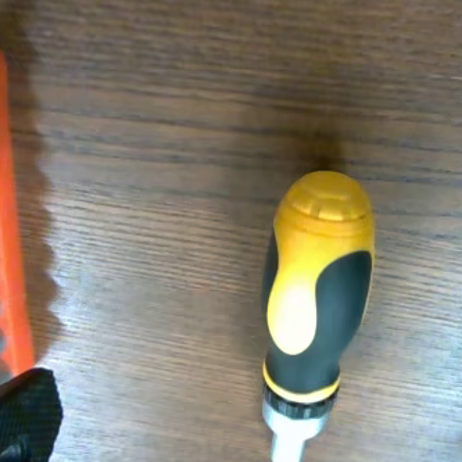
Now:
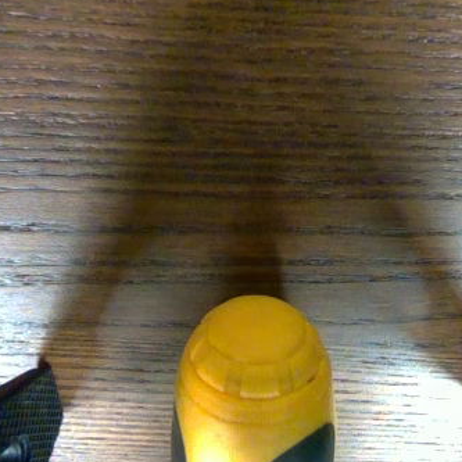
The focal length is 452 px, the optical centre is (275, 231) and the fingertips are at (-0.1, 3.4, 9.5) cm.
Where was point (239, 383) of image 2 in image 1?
[319, 210]
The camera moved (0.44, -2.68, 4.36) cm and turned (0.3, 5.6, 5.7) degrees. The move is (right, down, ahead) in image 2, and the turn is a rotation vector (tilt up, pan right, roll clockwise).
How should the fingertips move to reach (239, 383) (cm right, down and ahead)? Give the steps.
Same point in image 1: (319, 210)
Lens distortion: small
With the camera's turn undone = (319, 210) rotated by (-0.3, -5.6, -5.7) degrees = (273, 210)
Disparity in y = 210 − 383 = -173 px
Pixels from centre = 210 − 231 = -21 px
Depth = (focal length × move down − pixels from centre × move ahead) / disparity = (452 × (-2.68) − (-21) × 4.36) / (-173) = (-1211.36 − (-91.56)) / (-173) = -1119.8 / (-173) = 6.5 cm
Right of the camera = (x − centre x) × depth / focal length = (239 − 275) × 6.5 / 452 = -0.5 cm
Down from the camera = (y − centre y) × depth / focal length = (383 − 231) × 6.5 / 452 = 2.2 cm
From the fingertips = (right, down, depth) − fingertips = (-0.5, 2.2, 6.5) − (-0.1, 3.4, 9.5) = (-0.4, -1.2, -3.0) cm
Would closing now pinch that exact spot? no
